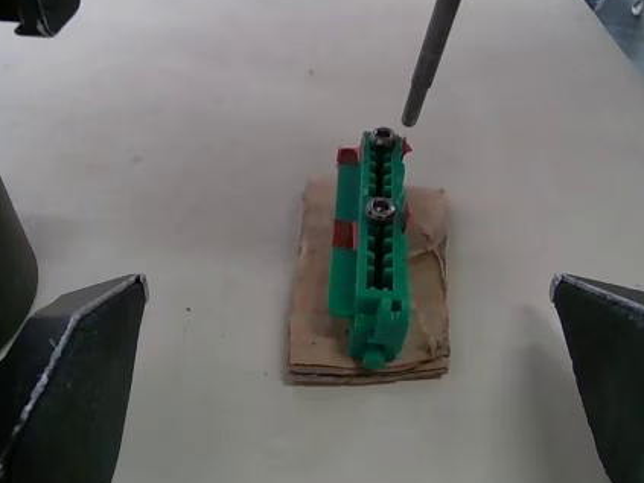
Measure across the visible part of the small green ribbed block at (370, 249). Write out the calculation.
Real size ≈ 1.3 cm
Endpoints: (332, 249), (405, 249)
Size in pixels = 405 - 332 = 73 px
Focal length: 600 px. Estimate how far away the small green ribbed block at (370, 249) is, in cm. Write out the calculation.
Depth = focal length · real size / size in pixels = 600 · 1.3 / 73 = 10.7 cm
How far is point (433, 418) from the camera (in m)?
0.097
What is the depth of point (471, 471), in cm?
9.0
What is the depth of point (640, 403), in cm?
7.4
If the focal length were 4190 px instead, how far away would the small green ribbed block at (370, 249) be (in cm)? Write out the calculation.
Depth = focal length · real size / size in pixels = 4190 · 1.3 / 73 = 74.6 cm
